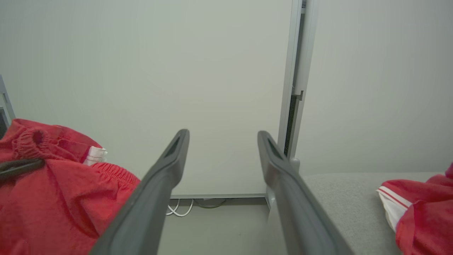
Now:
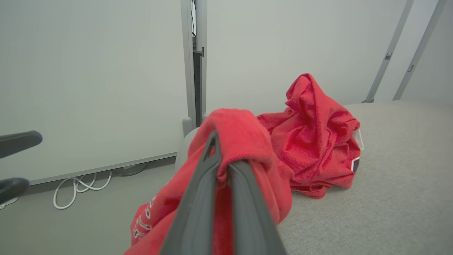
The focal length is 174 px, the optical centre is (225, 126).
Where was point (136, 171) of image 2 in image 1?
[215, 204]
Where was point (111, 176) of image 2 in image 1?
[192, 205]
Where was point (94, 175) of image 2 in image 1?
[178, 200]
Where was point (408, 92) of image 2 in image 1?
out of view
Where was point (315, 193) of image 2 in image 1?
out of view
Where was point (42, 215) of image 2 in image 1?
hidden
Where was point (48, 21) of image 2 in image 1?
[176, 68]
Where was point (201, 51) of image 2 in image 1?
[299, 94]
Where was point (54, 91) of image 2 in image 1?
[168, 124]
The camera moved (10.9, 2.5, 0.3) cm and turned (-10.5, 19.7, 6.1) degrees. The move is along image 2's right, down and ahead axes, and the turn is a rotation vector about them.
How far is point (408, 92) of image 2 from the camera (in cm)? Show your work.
In image 1: out of view, so can't triangulate
Estimated depth ≈ 94.4 cm
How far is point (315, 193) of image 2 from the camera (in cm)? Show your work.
In image 1: out of view, so can't triangulate
Estimated depth ≈ 23.0 cm
